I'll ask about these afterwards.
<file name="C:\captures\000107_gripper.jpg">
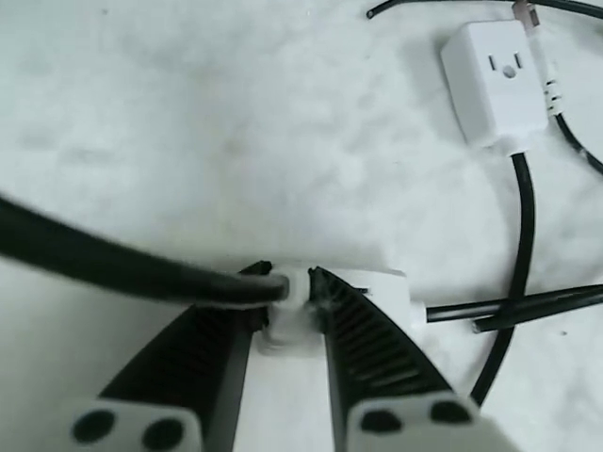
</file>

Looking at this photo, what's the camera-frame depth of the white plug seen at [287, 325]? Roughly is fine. Roughly 5 inches
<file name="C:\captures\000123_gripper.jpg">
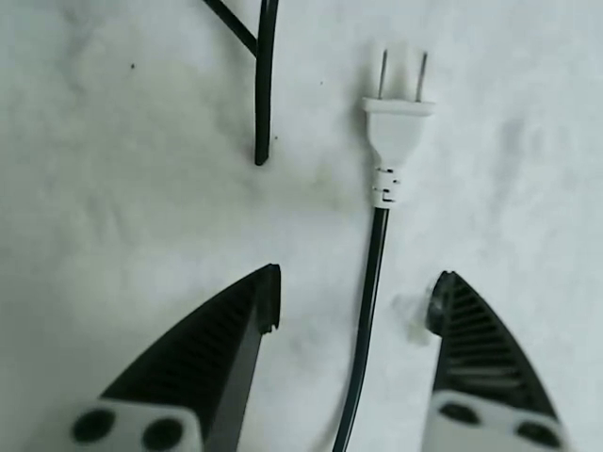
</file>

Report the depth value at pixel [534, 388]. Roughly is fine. Roughly 3 inches
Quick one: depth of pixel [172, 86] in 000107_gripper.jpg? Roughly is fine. Roughly 6 inches
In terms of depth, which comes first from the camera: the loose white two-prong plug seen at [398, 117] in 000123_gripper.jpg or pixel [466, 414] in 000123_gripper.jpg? Pixel [466, 414] in 000123_gripper.jpg
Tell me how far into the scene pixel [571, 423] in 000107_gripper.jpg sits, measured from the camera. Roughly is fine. Roughly 6 inches
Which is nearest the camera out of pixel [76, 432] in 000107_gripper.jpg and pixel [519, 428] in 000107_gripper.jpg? Pixel [76, 432] in 000107_gripper.jpg
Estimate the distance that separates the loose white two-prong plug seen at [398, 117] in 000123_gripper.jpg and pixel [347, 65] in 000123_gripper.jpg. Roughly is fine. Roughly 1 inch
